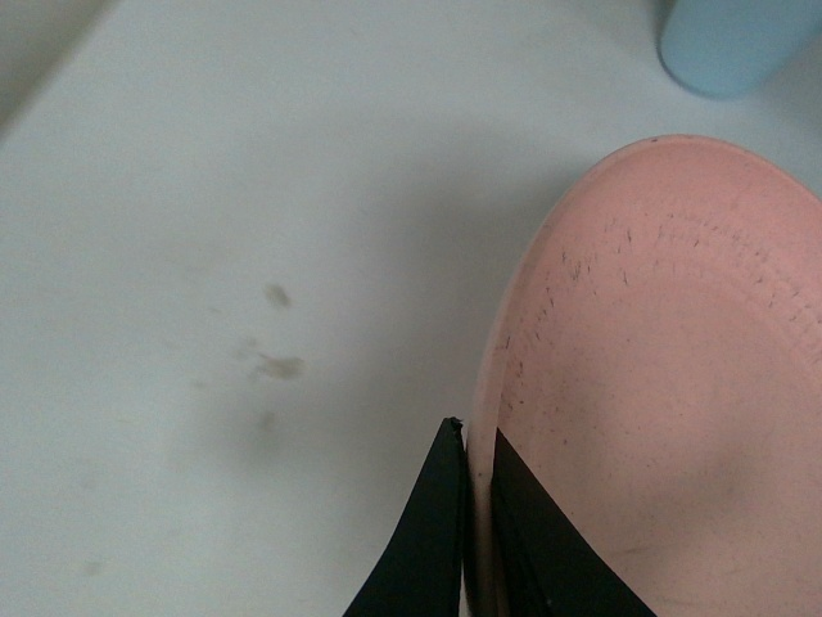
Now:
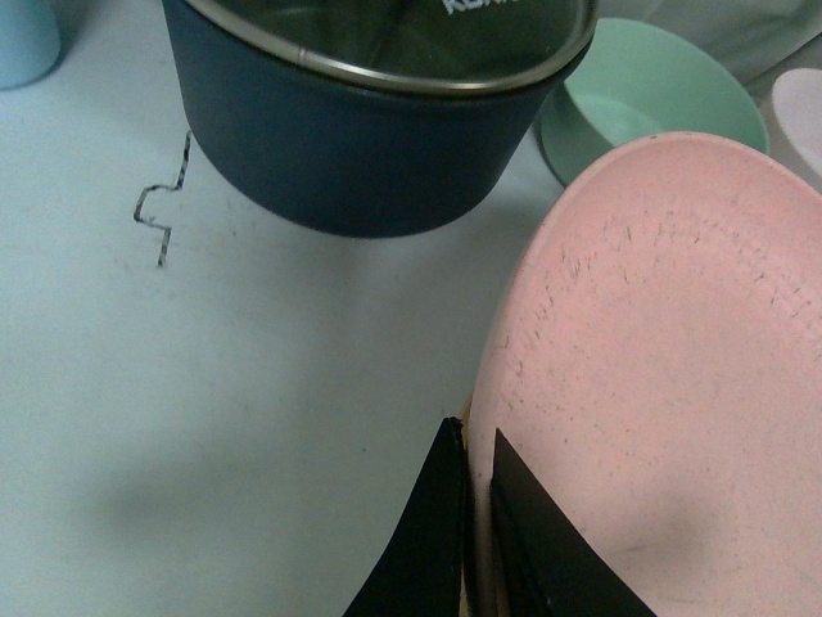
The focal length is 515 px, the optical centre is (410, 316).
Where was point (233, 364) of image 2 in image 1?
out of view
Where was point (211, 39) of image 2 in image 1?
out of view
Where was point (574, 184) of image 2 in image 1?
moved
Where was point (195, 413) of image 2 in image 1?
out of view
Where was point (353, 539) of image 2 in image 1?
out of view
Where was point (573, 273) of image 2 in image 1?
moved
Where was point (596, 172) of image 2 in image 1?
moved
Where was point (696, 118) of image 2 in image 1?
out of view
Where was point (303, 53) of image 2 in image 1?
out of view
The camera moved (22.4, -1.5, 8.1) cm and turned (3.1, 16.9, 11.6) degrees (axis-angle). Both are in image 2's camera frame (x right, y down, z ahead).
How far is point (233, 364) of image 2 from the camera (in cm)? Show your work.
Match in image 1: out of view, so can't triangulate
Estimated depth ≈ 18.9 cm
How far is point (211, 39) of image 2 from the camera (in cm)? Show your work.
Match in image 1: out of view, so can't triangulate
Estimated depth ≈ 15.4 cm
